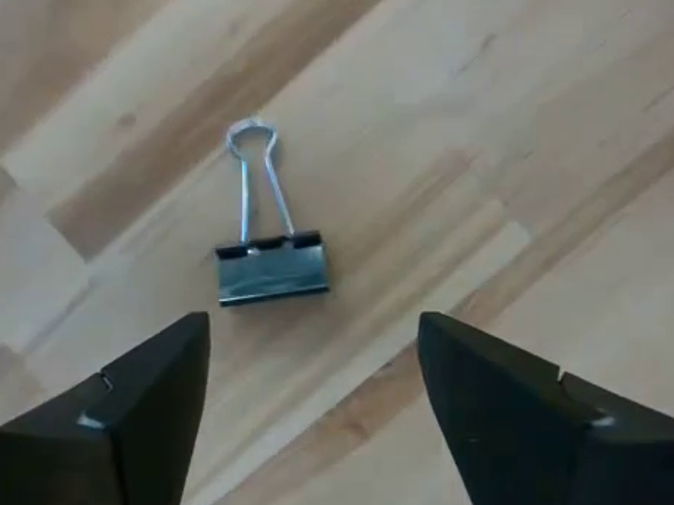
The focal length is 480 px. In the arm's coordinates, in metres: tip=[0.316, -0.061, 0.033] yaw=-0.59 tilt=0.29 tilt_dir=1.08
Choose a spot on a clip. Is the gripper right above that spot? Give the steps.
Clip: pixel (270, 264)
Going straight down, the gripper lands at: (315, 300)
Gap right in the image ≈ -0.015 m
Gap up in the image ≈ 0.013 m
Image right, in the arm's axes = (cos(yaw), sin(yaw)) = (cos(-0.59), sin(-0.59)) = (0.831, -0.556)
Image up, in the arm's axes = (-sin(yaw), cos(yaw)) = (0.556, 0.831)
Move = gap right · image right + gap up · image up = -0.015 · (0.831, -0.556) + 0.013 · (0.556, 0.831) = (-0.005, 0.019) m
Target = tip + move = (0.316, -0.061) + (-0.005, 0.019) = (0.311, -0.042) m
Length of the move = √((-0.005)² + 0.019²) = 0.01965 m
Lined up (within 0.02 m)? 0.01965 < 0.02, so yes
